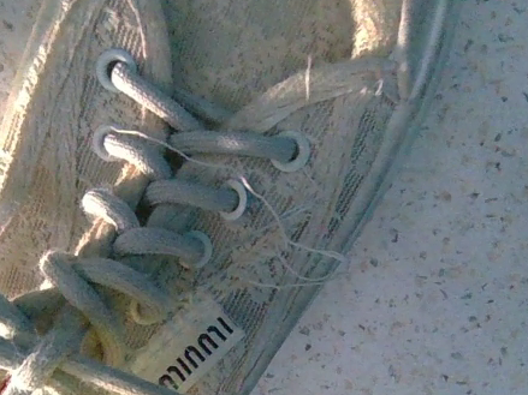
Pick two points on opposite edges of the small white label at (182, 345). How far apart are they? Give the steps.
True span ≈ 1.5 cm
Edges: (163, 325), (207, 371)
Apparent span = √((207 - 163)² + (371 - 325)²) = 64 px
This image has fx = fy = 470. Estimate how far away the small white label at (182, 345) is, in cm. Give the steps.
Depth = focal length · true span / apparent span = 470 · 1.5 / 64 = 11.0 cm
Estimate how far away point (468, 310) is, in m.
0.15
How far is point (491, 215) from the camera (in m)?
0.15
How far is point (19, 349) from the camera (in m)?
0.08
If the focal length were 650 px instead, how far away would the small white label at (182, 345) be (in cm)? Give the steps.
Depth = focal length · true span / apparent span = 650 · 1.5 / 64 = 15.2 cm
